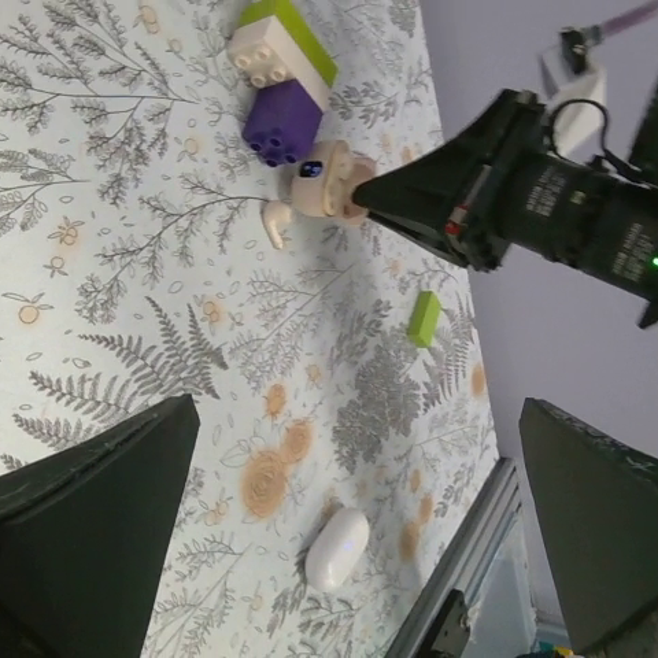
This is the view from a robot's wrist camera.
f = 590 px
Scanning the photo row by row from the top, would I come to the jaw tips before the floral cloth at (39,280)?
no
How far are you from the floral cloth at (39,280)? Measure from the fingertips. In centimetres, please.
19.2 cm
